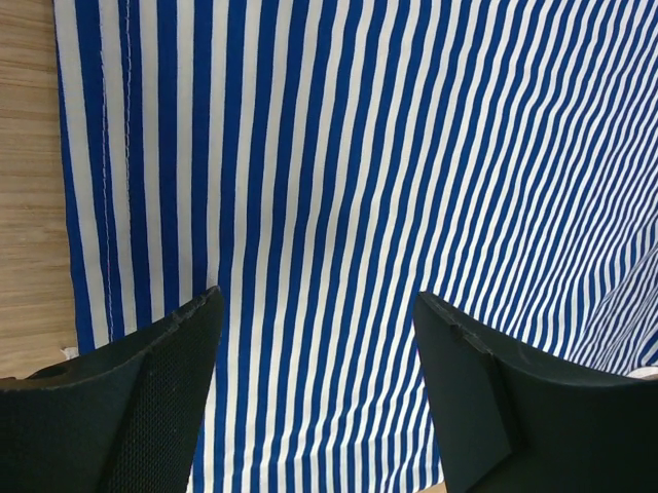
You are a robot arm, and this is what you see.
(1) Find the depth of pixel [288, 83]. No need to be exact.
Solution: 5in.
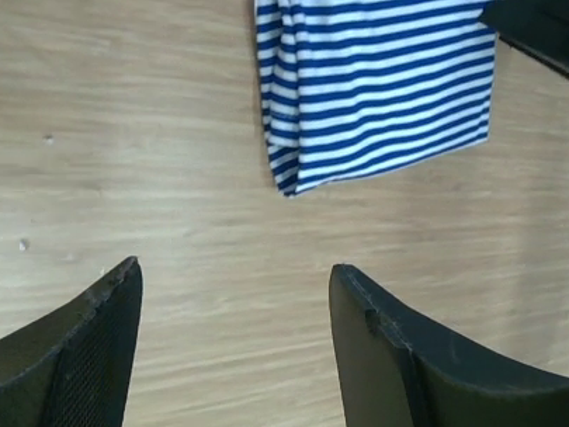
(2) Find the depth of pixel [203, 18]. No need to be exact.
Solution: 12in.
